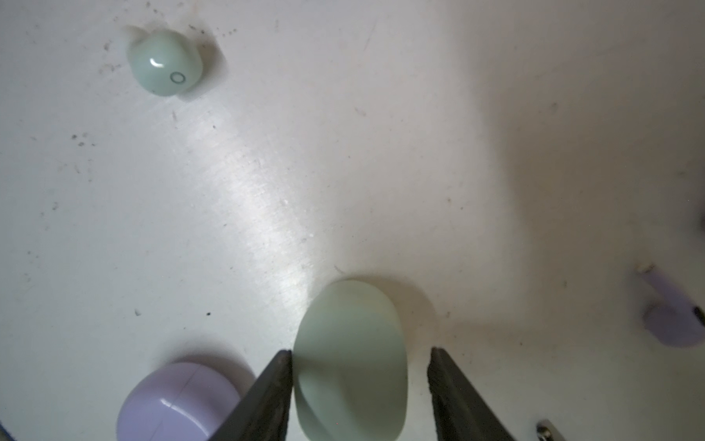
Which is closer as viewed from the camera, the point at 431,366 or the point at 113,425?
the point at 431,366

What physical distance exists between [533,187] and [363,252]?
0.07 meters

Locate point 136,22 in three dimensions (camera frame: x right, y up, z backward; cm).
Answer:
(-7.5, 6.4, -9.2)

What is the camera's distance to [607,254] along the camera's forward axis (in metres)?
0.10

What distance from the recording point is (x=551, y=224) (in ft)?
0.33

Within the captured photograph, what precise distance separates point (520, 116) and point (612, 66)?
33 millimetres

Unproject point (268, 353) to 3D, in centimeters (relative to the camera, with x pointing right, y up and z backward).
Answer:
(-3.7, -5.5, -12.0)

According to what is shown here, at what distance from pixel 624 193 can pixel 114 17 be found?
19.3 centimetres

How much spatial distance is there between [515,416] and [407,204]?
0.11m

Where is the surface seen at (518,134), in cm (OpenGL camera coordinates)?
(6.0, 2.9, -9.3)

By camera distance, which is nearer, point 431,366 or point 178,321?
point 431,366

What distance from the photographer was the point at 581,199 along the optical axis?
97 millimetres

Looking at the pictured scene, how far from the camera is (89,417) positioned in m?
0.13

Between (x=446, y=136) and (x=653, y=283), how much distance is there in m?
0.10

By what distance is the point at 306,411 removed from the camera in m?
0.09

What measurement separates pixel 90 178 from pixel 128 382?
88 mm

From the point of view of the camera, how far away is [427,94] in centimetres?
9.2

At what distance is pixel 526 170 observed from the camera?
96mm

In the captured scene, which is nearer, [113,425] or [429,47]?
[429,47]

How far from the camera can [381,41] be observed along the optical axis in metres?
0.09

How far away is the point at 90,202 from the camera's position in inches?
4.26
